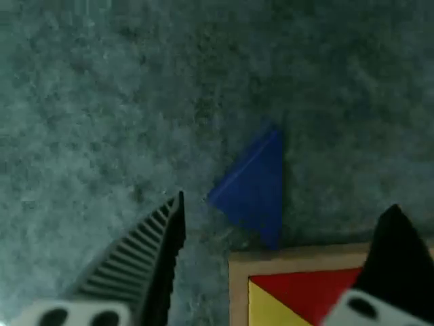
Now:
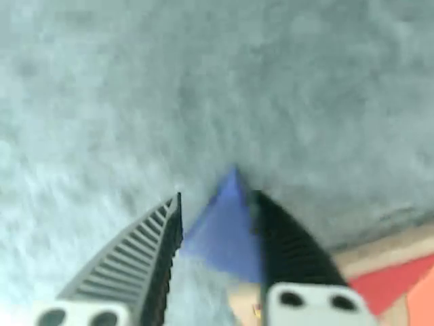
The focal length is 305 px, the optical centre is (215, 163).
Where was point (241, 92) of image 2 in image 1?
[246, 112]
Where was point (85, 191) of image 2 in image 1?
[100, 183]
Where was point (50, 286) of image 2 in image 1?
[48, 273]
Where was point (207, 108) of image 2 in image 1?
[216, 122]
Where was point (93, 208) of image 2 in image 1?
[105, 199]
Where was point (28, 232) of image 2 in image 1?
[40, 216]
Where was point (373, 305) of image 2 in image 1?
hidden
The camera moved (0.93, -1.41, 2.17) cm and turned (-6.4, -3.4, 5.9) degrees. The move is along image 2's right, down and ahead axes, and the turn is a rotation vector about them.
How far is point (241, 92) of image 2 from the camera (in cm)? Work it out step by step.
Same point in image 1: (246, 112)
Lens distortion: small
With the camera's turn undone = (246, 112) rotated by (6.4, 3.4, -5.9) degrees = (258, 72)
Parallax in y = 72 − 92 = -20 px
Pixels from centre = 72 − 163 = -91 px
Depth = (focal length × move down − pixels from centre × move ahead) / parallax = (305 × (-1.41) − (-91) × 2.17) / (-20) = (-430.05 − (-197.47)) / (-20) = -232.58 / (-20) = 11.6 cm
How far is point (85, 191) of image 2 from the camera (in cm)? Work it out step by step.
Same point in image 1: (100, 183)
Lens distortion: small
With the camera's turn undone = (100, 183) rotated by (6.4, 3.4, -5.9) degrees = (121, 159)
Parallax in x = 121 − 85 = 36 px
Pixels from centre = 121 − 215 = -94 px
Depth = (focal length × move right − pixels from centre × move ahead) / parallax = (305 × 0.93 − (-94) × 2.17) / 36 = (283.65 − (-203.98)) / 36 = 487.63 / 36 = 13.5 cm
